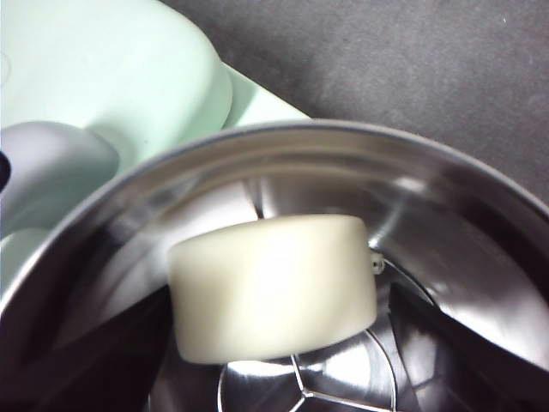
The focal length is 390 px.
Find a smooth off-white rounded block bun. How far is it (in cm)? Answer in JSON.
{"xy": [279, 287], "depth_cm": 9.7}
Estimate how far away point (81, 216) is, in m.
0.084
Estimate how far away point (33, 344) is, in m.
0.088
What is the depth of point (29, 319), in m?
0.085
